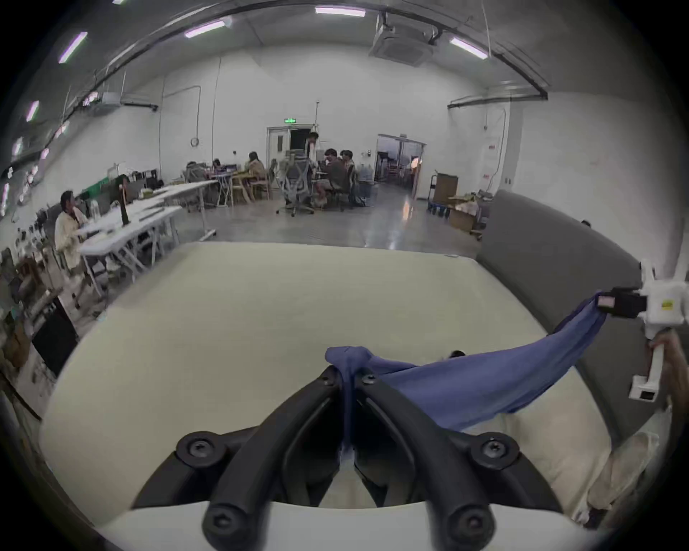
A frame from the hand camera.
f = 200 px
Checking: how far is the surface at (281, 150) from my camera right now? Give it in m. 5.544 m
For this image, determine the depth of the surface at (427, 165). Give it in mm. 6165 mm
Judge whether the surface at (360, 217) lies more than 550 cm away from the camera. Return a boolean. false
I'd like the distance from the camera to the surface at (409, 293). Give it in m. 0.820 m
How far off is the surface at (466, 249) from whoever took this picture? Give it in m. 3.085 m
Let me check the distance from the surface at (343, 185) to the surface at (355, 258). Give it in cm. 323.8 cm
